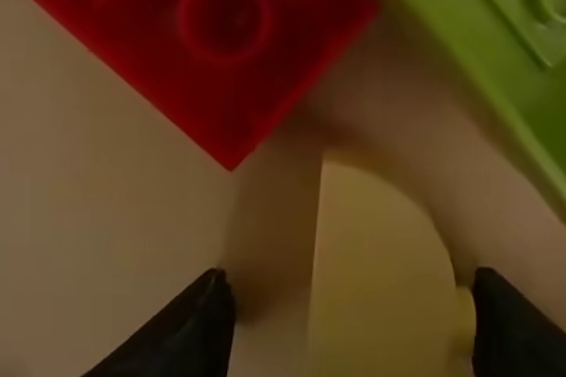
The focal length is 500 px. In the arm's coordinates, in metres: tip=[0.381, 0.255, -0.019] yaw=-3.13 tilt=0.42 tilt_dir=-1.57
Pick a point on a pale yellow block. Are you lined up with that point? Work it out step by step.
Pale yellow block: at (385, 304)
Going straight down, the gripper lands at: (345, 297)
Offset right in the image ~ 0.006 m
Offset up in the image ~ 0.006 m
Image right, in the arm's axes = (cos(yaw), sin(yaw)) = (cos(-3.13), sin(-3.13)) = (-1.000, -0.012)
Image up, in the arm's axes = (-sin(yaw), cos(yaw)) = (0.012, -1.000)
Move = offset right * image right + offset up * image up = 0.006 * (-1.000, -0.012) + 0.006 * (0.012, -1.000) = (-0.006, -0.006) m
Goal = tip + move = (0.381, 0.255) + (-0.006, -0.006) = (0.375, 0.249) m
Length of the move = sqrt((-0.006)**2 + (-0.006)**2) = 0.008 m
Lined up (within 0.02 m)? 0.008 < 0.02, so yes
